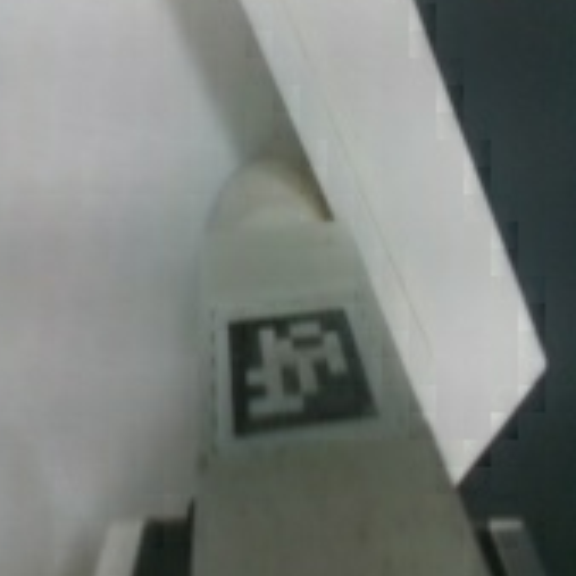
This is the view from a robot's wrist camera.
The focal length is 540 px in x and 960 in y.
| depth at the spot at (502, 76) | 0.14 metres |
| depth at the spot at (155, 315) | 0.14 metres |
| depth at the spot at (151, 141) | 0.13 metres |
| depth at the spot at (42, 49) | 0.13 metres |
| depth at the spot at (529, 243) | 0.15 metres |
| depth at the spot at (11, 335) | 0.14 metres |
